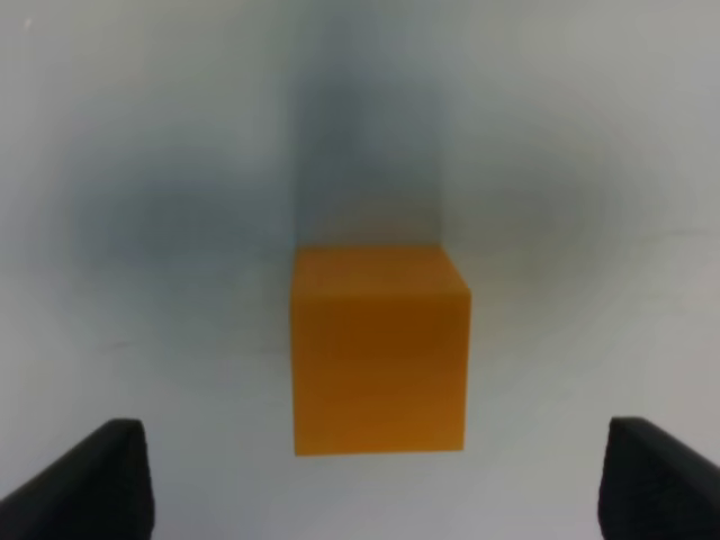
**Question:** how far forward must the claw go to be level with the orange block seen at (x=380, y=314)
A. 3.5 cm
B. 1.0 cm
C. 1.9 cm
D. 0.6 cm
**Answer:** A. 3.5 cm

